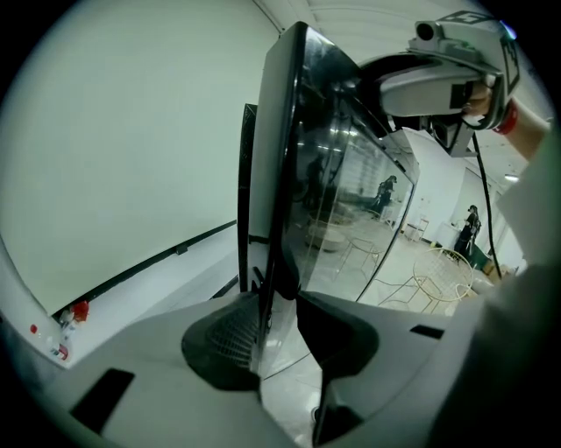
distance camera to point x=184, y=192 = 26.3 inches
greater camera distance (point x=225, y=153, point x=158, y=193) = point x=225, y=153
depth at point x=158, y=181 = 20.1 inches
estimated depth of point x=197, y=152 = 25.7 inches
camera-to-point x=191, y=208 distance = 29.3 inches
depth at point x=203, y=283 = 29.0 inches
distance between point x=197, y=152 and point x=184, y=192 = 9.9 inches
